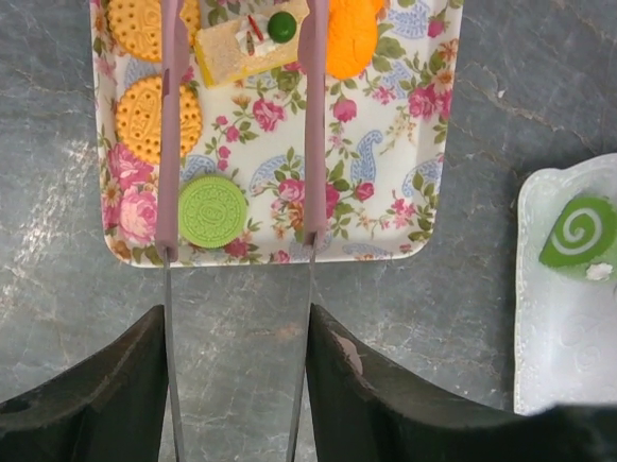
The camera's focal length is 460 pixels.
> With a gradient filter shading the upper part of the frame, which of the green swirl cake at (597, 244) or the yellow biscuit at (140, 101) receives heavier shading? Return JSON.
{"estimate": "the yellow biscuit"}
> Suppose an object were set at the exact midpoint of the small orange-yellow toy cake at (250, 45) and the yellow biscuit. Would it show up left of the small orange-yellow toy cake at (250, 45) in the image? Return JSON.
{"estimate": "yes"}
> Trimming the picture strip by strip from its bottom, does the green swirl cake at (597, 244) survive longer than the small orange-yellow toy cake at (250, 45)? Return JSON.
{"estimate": "no"}
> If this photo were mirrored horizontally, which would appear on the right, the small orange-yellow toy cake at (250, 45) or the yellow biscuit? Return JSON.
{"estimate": "the yellow biscuit"}
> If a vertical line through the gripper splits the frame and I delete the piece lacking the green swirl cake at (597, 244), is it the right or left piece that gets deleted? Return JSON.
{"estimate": "left"}
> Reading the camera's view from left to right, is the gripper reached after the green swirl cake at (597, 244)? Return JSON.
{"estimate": "no"}
